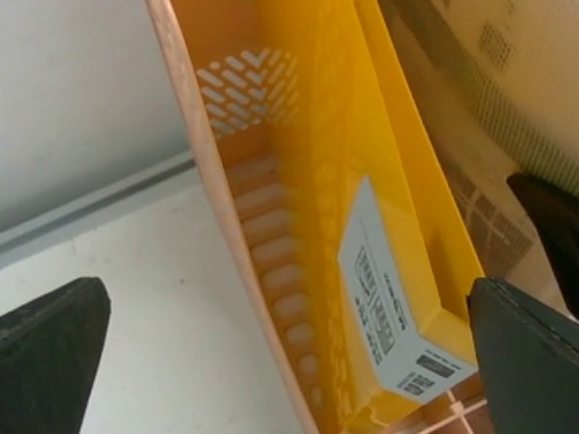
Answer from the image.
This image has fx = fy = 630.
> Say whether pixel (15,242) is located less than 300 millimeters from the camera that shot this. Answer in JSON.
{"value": false}
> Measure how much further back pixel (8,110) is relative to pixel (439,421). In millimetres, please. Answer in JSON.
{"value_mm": 84}
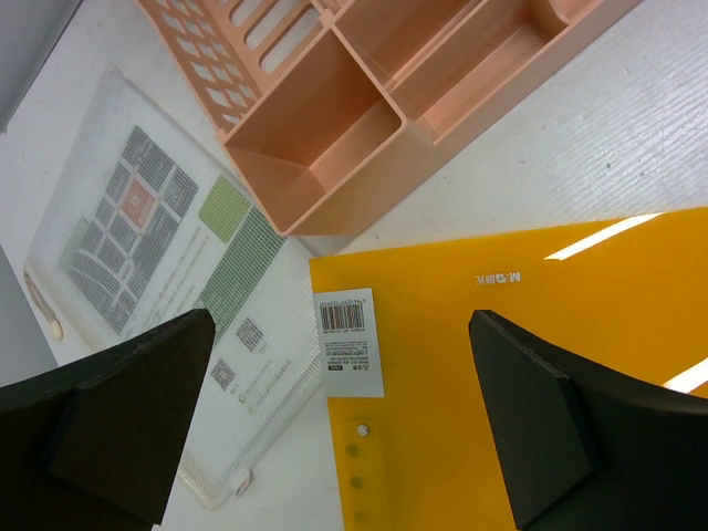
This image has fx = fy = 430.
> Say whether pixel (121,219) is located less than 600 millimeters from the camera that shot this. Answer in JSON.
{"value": true}
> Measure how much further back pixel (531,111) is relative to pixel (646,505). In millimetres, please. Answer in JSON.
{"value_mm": 177}
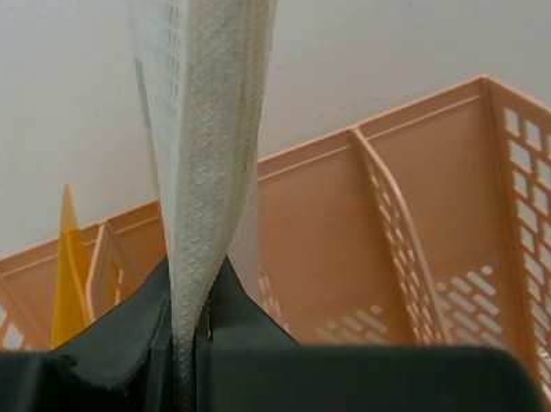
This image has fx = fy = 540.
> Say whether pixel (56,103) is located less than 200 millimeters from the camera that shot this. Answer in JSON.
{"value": false}
